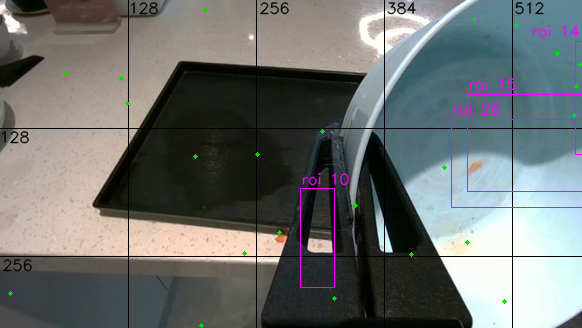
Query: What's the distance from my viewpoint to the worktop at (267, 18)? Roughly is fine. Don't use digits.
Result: Sixty-five centimetres
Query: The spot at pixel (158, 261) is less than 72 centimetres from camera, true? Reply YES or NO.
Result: YES
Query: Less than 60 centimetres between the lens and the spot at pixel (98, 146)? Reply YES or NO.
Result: YES
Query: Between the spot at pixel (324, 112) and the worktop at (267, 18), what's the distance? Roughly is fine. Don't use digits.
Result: Twenty-seven centimetres
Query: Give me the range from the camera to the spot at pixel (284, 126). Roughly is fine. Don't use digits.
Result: Forty-six centimetres
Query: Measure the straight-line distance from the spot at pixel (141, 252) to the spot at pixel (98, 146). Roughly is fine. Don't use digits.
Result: Sixteen centimetres
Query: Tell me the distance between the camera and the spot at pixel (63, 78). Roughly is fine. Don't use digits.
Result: Fifty-four centimetres
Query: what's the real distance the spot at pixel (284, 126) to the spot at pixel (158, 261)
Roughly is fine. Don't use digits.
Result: Twenty-one centimetres
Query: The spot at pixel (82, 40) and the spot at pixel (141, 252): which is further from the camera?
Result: The spot at pixel (82, 40)
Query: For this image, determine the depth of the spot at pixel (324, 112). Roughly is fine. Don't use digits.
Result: Forty-eight centimetres
